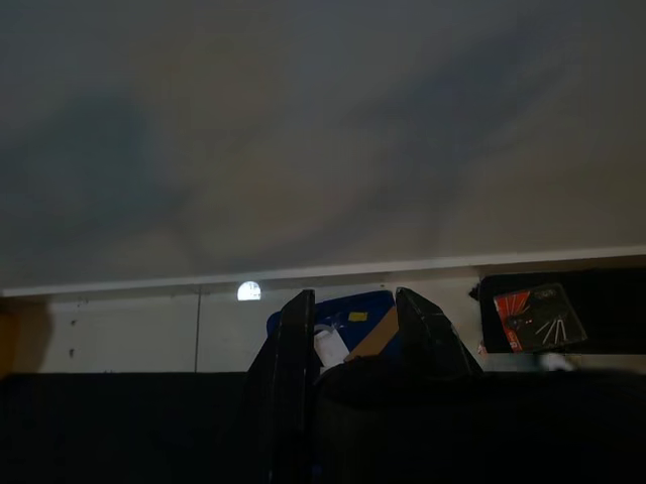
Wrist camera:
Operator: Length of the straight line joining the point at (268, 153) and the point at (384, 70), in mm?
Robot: 129 mm
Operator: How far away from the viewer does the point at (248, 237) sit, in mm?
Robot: 538 mm
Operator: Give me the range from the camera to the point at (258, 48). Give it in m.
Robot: 0.248 m
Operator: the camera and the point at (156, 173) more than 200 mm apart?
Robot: yep
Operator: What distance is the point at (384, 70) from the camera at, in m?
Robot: 0.268 m
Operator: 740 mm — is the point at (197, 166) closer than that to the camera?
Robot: yep
